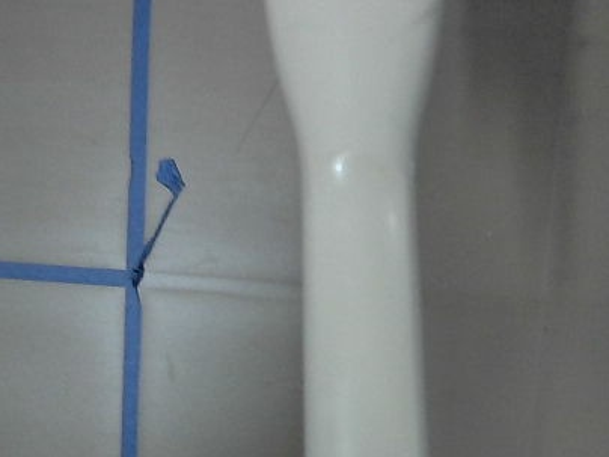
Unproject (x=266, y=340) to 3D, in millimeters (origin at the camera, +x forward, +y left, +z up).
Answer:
(419, 23, -67)

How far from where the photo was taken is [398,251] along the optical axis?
0.452ft

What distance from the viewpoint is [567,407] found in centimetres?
40.7

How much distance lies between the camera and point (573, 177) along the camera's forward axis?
0.399 metres

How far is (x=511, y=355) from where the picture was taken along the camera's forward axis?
40.7cm

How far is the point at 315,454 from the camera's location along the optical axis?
5.27 inches

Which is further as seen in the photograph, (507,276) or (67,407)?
(67,407)

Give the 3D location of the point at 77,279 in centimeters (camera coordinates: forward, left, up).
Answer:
(42.4, 13.7, -3.1)

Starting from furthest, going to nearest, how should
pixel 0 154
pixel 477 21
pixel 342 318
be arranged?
1. pixel 0 154
2. pixel 477 21
3. pixel 342 318

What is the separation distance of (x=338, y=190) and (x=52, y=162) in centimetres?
32.6

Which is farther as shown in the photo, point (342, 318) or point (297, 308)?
point (297, 308)

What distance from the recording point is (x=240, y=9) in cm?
40.8

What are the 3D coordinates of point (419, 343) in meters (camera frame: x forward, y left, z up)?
(0.139, -0.023, -0.023)

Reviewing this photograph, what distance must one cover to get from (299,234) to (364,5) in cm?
28.0

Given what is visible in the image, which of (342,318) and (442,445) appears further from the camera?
(442,445)

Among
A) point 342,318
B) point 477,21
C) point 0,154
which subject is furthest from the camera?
point 0,154

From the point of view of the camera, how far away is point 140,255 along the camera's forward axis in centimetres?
42.0

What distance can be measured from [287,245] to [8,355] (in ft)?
0.613

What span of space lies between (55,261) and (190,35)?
0.157m

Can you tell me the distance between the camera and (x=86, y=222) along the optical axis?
1.385 ft

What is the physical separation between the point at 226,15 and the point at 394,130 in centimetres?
29.4

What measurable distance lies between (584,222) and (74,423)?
329 mm

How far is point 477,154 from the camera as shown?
402mm
